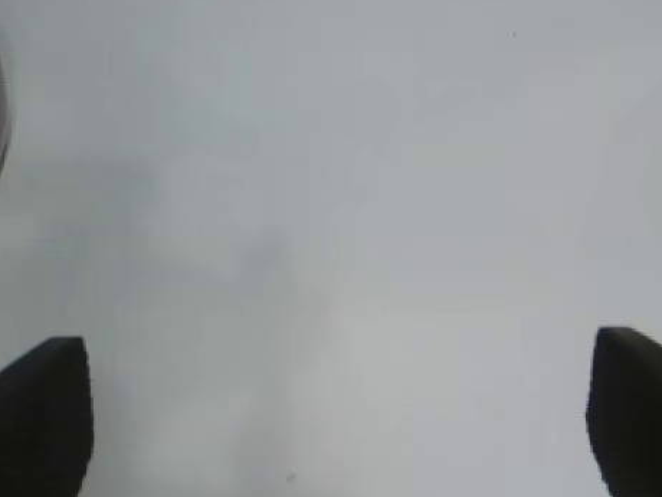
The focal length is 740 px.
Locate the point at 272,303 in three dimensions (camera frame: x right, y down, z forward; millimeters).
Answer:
(-29, 27, 366)

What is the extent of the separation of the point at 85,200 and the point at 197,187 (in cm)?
6.1

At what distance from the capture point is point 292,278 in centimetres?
37.3

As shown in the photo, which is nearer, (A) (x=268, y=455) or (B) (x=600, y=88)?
(A) (x=268, y=455)

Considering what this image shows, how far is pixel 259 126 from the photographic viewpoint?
1.426 feet

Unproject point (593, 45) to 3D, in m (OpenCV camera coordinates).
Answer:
(0.167, -0.129, 0.465)

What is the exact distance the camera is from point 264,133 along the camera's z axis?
1.413ft

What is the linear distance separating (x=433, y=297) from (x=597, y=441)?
244 mm

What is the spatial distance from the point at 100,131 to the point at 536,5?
296 millimetres

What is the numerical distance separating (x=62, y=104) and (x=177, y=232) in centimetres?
12.9

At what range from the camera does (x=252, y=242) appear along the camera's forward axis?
0.387 meters

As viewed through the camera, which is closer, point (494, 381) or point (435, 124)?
point (494, 381)

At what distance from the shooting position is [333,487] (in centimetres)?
31.5

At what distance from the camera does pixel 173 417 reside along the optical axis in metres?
0.334

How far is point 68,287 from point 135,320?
0.042 metres

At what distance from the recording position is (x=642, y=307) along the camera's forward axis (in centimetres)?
35.9

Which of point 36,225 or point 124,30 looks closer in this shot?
point 36,225

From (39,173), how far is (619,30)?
0.369m

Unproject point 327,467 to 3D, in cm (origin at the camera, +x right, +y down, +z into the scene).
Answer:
(-0.2, 9.2, 32.0)

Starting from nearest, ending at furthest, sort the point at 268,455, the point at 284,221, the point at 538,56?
1. the point at 268,455
2. the point at 284,221
3. the point at 538,56

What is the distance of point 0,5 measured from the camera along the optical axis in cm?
50.7

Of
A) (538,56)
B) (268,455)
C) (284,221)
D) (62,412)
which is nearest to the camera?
(62,412)

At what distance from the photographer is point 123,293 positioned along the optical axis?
37.1 centimetres
